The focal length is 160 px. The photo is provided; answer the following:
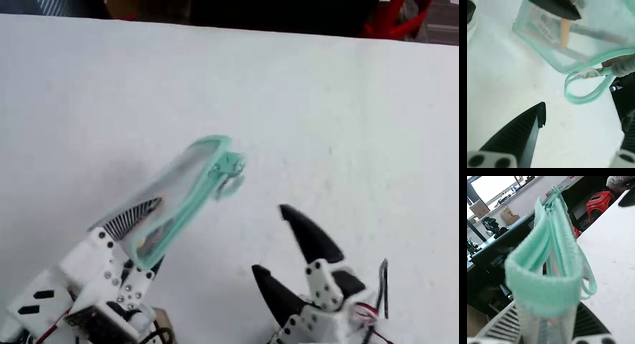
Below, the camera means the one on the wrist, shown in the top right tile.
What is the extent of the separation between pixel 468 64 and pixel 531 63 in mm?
135

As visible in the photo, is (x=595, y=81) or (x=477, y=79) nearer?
(x=477, y=79)

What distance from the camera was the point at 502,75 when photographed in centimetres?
32.3

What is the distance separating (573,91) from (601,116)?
0.12m

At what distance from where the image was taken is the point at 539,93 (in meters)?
0.36

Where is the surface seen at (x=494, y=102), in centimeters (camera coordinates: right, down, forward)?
(-10.3, 3.3, 29.3)

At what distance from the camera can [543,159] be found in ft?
1.01

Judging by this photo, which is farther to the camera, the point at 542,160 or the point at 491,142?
the point at 542,160

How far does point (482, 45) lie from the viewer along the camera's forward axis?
32.0 centimetres

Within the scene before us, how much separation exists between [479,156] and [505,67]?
278mm

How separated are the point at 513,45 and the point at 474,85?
0.440 feet

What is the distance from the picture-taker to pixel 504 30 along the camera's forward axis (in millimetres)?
365

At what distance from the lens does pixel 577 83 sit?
1.512ft

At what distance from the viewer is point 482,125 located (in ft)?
0.88

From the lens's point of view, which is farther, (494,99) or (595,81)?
(595,81)

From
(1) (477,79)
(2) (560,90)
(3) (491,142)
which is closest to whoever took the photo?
(3) (491,142)

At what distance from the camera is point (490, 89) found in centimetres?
29.8

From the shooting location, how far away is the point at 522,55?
374mm

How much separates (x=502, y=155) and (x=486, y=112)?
223 mm

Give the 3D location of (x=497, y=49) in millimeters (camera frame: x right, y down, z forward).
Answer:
(-112, -72, 337)

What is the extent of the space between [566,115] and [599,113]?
137 mm

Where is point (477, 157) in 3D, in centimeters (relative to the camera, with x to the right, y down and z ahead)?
(-3.3, 3.3, 7.2)

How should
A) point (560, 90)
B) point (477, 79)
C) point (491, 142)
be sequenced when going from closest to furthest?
point (491, 142) < point (477, 79) < point (560, 90)
